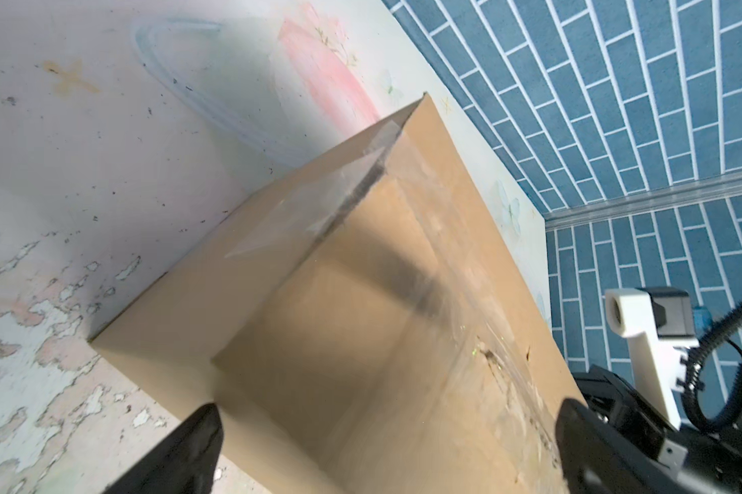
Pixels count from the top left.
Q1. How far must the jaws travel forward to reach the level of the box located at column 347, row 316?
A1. 1.1 cm more.

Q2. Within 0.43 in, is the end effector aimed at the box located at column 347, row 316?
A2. no

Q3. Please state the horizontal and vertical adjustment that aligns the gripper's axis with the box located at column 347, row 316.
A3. Move 1.0 cm left and 2.3 cm up.

